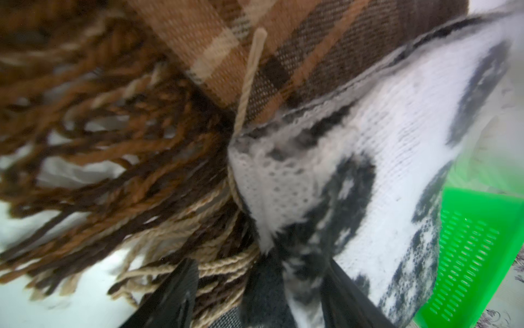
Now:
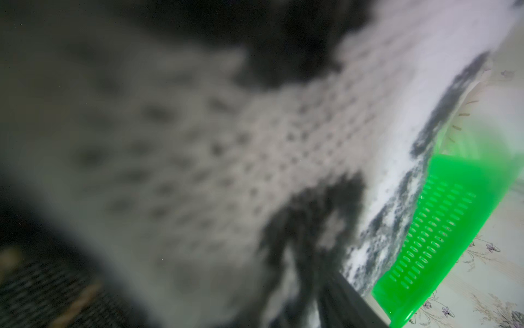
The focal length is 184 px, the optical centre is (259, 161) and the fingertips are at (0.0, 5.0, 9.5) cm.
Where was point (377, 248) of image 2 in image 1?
[402, 290]
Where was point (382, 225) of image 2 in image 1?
[402, 275]
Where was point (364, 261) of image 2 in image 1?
[393, 303]
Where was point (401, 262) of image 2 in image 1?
[439, 295]
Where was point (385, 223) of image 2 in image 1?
[405, 272]
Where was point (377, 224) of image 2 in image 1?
[397, 277]
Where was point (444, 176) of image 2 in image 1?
[466, 212]
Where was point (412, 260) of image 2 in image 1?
[449, 294]
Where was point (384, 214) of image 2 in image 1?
[402, 267]
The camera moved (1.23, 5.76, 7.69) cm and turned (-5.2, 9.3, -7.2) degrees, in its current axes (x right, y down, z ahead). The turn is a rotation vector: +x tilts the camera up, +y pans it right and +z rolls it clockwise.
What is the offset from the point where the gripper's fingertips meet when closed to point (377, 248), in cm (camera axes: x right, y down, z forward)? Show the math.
Same point in image 1: (402, 290)
Lens distortion: small, but non-square pixels can throw off triangulation
Depth ≈ 13.0 cm
Right of the camera ≈ 8.3 cm
Down from the camera ≈ 5.7 cm
Offset = (right, down, depth) − fingertips = (8.3, 5.7, 13.0) − (0.0, 5.0, 9.5) = (8.3, 0.7, 3.5) cm
Is that point where the fingertips would close? no
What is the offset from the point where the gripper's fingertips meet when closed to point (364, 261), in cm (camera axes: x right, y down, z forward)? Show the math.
Same point in image 1: (393, 303)
Lens distortion: small, but non-square pixels can throw off triangulation
Depth ≈ 12.2 cm
Right of the camera ≈ 7.0 cm
Down from the camera ≈ 6.2 cm
Offset = (right, down, depth) − fingertips = (7.0, 6.2, 12.2) − (0.0, 5.0, 9.5) = (7.0, 1.2, 2.7) cm
Is that point where the fingertips would close? no
